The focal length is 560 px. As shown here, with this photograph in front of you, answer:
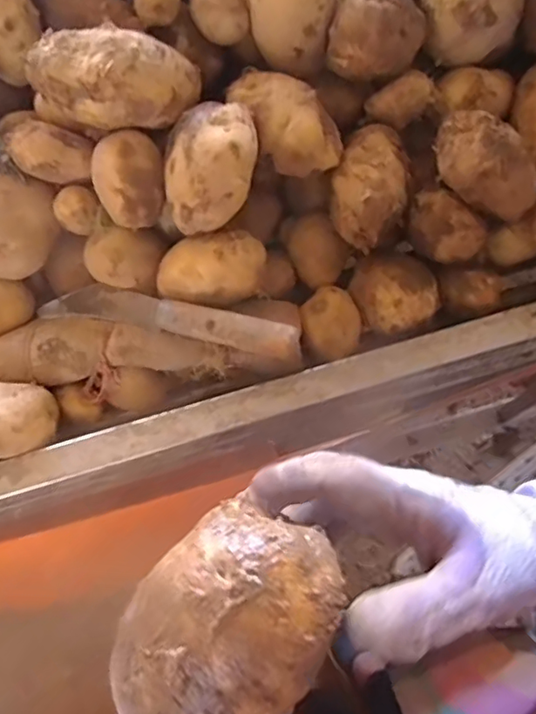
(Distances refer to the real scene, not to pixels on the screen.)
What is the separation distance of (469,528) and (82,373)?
288 mm

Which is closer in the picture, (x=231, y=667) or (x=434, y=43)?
(x=231, y=667)

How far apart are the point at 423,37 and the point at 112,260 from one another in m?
0.286

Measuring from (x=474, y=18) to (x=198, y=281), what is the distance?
27.7cm

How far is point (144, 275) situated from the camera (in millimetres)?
428

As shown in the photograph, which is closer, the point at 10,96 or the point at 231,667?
the point at 231,667

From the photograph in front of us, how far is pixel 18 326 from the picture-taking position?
0.444 metres

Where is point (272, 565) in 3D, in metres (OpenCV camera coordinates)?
(0.001, 0.077, 0.221)

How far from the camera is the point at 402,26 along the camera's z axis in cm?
39.1

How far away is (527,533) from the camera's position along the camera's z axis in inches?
10.43

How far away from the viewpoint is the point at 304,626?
8.81 inches

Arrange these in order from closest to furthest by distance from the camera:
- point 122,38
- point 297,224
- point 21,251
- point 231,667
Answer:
point 231,667, point 122,38, point 21,251, point 297,224

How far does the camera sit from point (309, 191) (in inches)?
18.62

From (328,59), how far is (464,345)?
0.246 metres

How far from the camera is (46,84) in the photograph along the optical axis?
37.2 cm

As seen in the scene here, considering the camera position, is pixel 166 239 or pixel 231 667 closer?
pixel 231 667

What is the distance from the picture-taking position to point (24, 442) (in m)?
0.399

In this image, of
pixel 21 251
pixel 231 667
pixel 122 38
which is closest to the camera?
pixel 231 667

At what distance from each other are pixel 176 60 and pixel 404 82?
17.2cm

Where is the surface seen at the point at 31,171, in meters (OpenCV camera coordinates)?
(-0.177, -0.140, 0.406)

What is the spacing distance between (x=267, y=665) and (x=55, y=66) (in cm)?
37.2

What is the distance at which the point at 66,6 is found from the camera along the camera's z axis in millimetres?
408

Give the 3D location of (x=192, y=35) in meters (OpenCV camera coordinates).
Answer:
(-0.060, -0.256, 0.423)
